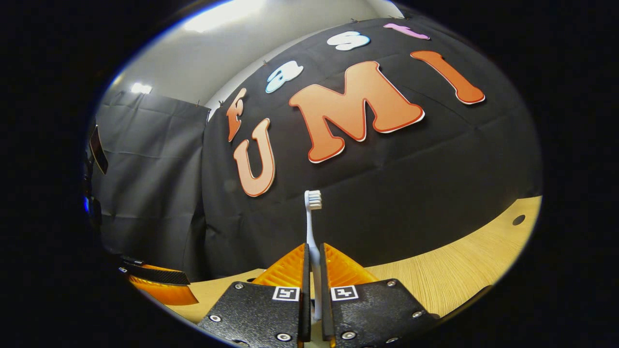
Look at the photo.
Q: What's the spatial distance between the spot at (282, 131) and the spot at (352, 160), in centimetres?
A: 29.2
Q: So how far is the spot at (357, 124) from the spot at (424, 227), in centimetres?
A: 34.8
Q: Quick one: depth of the spot at (424, 227), in centimetres?
A: 28.5
Q: Give the depth of the spot at (282, 131) relative to the camera. Use centimetres.
A: 53.6
Q: In this image, which is closer: the spot at (320, 148) or the spot at (357, 124)?
A: spot at (357, 124)
Q: From where this photo was taken, how far away is the spot at (338, 150), in centimetres?
A: 41.4
Q: How far is the spot at (324, 126) to the spot at (338, 150), in centimetres?
A: 9.6
Q: In this picture, how far from the camera is the spot at (352, 160), in centimetres?
A: 39.6
